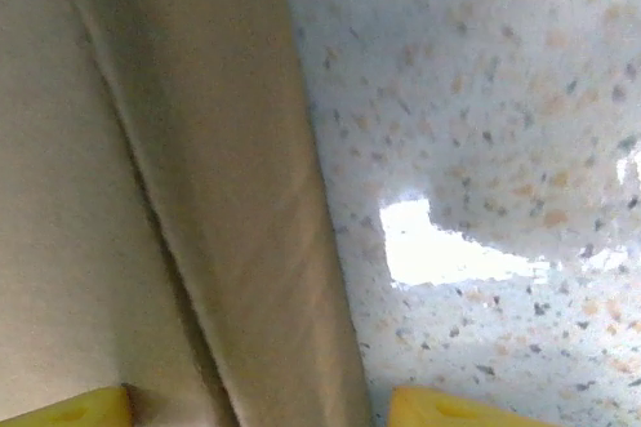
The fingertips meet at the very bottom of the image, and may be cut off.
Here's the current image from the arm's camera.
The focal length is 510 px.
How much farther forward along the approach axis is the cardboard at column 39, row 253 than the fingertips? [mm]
13 mm
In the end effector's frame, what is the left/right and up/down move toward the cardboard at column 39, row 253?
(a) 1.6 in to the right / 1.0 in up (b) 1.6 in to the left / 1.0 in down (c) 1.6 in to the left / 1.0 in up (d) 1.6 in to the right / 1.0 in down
c
